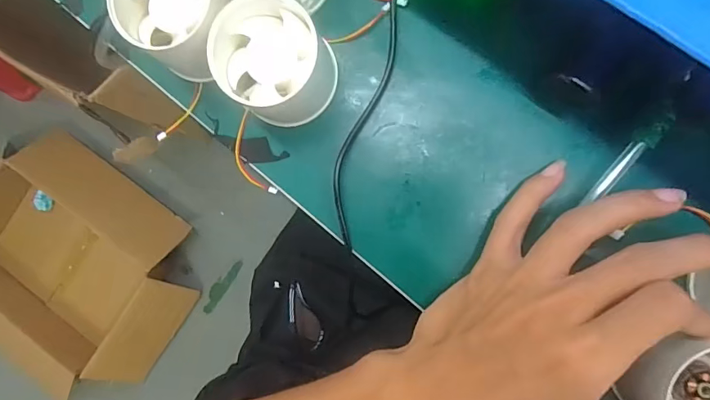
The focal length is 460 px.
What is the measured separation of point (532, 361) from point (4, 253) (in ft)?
4.010

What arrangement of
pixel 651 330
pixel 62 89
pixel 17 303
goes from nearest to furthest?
pixel 651 330 → pixel 62 89 → pixel 17 303

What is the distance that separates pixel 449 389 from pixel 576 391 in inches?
2.06

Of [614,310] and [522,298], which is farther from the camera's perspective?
[522,298]

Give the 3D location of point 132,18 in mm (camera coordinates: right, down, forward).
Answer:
(-113, -92, 228)

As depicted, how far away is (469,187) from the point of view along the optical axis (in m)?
0.248

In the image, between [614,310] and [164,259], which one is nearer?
[614,310]

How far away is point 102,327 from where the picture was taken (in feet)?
3.336

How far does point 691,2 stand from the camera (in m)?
0.173

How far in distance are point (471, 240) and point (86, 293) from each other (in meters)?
1.054

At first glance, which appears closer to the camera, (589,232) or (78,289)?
(589,232)

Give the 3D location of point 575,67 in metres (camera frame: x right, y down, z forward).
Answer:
(0.108, -0.065, 0.232)

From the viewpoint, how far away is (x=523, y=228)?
23.2cm

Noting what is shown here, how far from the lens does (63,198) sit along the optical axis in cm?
97.7

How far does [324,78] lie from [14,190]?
1.068m

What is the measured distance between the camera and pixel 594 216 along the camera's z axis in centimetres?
21.0

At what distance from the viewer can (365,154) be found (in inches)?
10.01

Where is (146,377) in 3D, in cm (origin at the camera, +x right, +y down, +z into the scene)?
(-46.8, 39.8, 100.5)

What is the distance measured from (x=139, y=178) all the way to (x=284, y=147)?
2.842 feet

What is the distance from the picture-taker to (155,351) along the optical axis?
3.279 feet

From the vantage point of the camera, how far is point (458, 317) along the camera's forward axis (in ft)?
0.749

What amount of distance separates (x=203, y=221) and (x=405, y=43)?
2.788ft

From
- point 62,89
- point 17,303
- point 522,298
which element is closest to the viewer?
point 522,298
